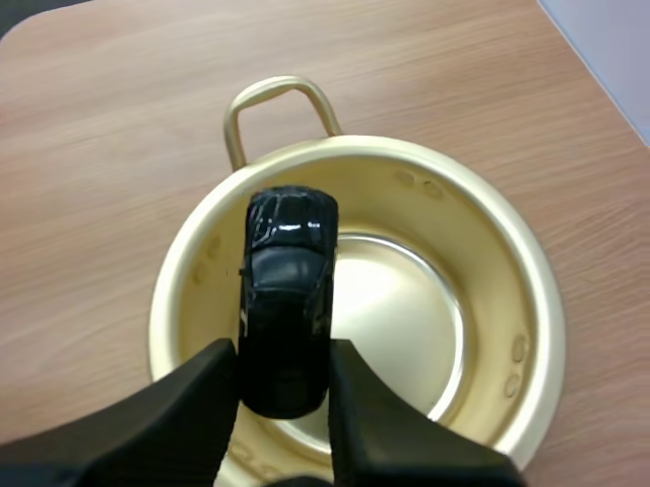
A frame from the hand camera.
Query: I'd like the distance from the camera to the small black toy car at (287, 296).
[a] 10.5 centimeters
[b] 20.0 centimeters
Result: [a] 10.5 centimeters
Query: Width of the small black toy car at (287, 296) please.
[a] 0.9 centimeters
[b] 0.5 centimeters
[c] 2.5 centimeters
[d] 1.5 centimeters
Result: [c] 2.5 centimeters
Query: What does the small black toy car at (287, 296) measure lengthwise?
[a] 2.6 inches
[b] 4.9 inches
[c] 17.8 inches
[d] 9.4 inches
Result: [a] 2.6 inches
